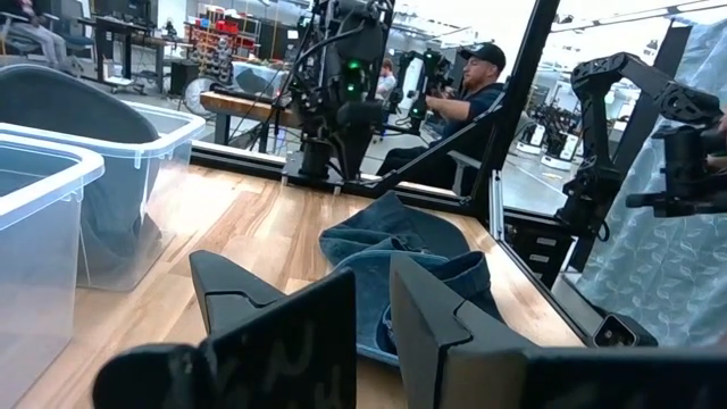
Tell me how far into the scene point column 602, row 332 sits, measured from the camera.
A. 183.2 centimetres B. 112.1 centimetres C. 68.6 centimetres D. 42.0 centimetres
D
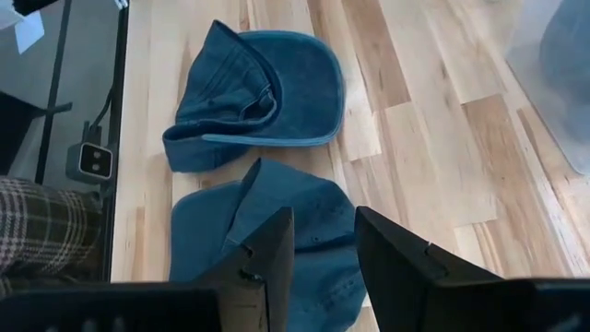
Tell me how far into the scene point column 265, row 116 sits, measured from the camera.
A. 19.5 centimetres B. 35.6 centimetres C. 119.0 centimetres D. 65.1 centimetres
B
